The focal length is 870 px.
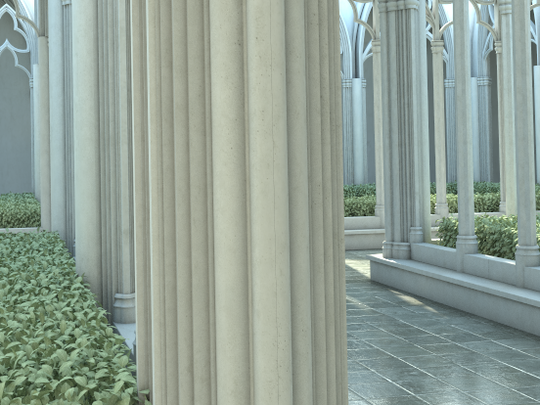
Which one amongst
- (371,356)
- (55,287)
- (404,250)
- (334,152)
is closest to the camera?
(334,152)

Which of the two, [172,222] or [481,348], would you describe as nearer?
[172,222]

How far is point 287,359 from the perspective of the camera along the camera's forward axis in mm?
2847

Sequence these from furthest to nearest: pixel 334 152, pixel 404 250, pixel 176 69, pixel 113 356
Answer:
pixel 404 250 > pixel 113 356 > pixel 334 152 > pixel 176 69

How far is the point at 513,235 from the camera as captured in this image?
1064cm

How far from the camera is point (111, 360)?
4.14m

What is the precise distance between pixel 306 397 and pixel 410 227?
949 centimetres

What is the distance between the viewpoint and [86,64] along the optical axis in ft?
21.5

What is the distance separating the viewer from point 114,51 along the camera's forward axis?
21.1 ft

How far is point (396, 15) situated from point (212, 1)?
9.76 meters

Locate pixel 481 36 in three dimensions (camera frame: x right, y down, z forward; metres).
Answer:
(6.33, -4.99, 26.49)

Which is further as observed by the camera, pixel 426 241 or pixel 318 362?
pixel 426 241

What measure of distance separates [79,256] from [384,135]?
6.64 metres

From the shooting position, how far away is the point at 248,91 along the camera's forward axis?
2.82 meters

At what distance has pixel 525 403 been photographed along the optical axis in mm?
6591

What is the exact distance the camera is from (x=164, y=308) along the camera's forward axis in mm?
2999

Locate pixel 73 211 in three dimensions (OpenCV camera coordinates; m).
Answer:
(-2.50, 0.12, 10.95)

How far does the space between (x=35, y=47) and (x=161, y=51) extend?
69.2ft

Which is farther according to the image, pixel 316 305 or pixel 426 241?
pixel 426 241

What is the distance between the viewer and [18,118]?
27.4 meters

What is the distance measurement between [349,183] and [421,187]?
13.9 metres

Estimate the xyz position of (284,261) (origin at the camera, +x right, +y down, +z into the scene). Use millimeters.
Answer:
(43, 188, 2827)

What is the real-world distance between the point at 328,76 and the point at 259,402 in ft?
3.71
